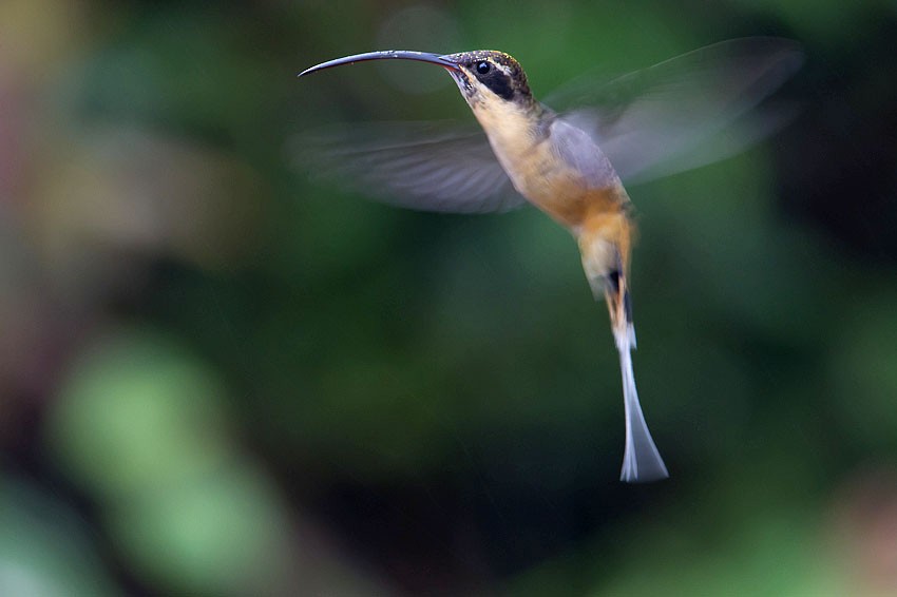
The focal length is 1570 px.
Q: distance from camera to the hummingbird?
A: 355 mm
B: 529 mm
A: A: 355 mm
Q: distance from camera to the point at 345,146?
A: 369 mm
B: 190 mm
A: A: 369 mm
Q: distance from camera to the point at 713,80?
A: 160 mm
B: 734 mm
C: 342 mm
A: C: 342 mm
